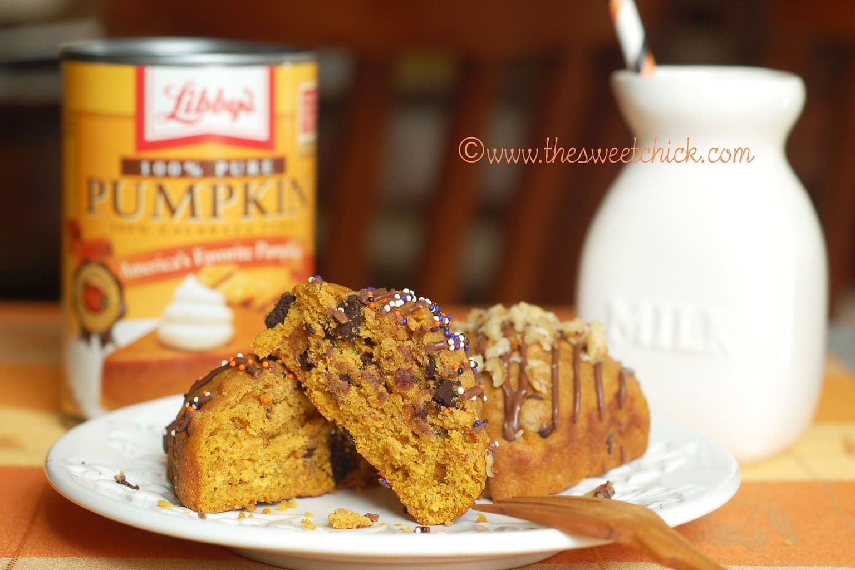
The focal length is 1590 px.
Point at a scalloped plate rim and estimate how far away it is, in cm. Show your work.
Pixel: (357, 538)
Endpoints: (49, 482), (716, 507)
Apparent span = sqrt((716 - 49)^2 + (507 - 482)^2) = 667 px
Real span ≈ 15.6 cm
Distance from the camera = focal length * real span / apparent span = 1590 * 15.6 / 667 = 37.2 cm
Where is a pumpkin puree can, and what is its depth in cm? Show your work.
Pixel: (180, 207)
Endpoints: (126, 404), (223, 40)
Apparent span = sqrt((223 - 126)^2 + (404 - 40)^2) = 377 px
Real span ≈ 11.3 cm
Distance from the camera = focal length * real span / apparent span = 1590 * 11.3 / 377 = 47.7 cm
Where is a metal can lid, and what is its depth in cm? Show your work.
Pixel: (184, 52)
Endpoints: (60, 50), (314, 54)
Apparent span = sqrt((314 - 60)^2 + (54 - 50)^2) = 254 px
Real span ≈ 7.8 cm
Distance from the camera = focal length * real span / apparent span = 1590 * 7.8 / 254 = 48.8 cm
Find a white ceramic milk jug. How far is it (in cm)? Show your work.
Pixel: (714, 257)
Endpoints: (693, 69), (741, 459)
Apparent span = sqrt((741 - 693)^2 + (459 - 69)^2) = 393 px
Real span ≈ 11.7 cm
Distance from the camera = focal length * real span / apparent span = 1590 * 11.7 / 393 = 47.3 cm
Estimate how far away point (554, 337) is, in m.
0.445
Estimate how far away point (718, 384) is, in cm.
47.3
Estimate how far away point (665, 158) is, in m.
0.476
